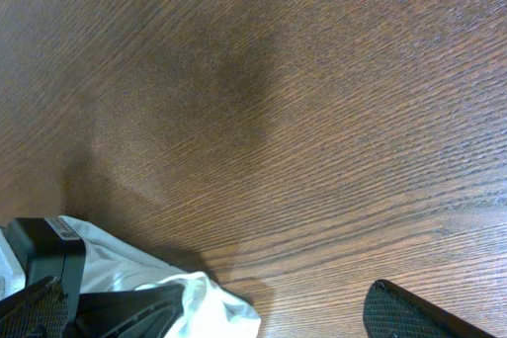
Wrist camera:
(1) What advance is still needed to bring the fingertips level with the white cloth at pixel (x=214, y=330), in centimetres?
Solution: 9.2 cm
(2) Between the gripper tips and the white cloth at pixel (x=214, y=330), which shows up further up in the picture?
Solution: the gripper tips
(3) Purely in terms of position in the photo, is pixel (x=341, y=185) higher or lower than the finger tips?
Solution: higher
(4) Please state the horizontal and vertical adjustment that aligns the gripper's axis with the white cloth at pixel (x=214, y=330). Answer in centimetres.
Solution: left 0.1 cm, down 12.6 cm
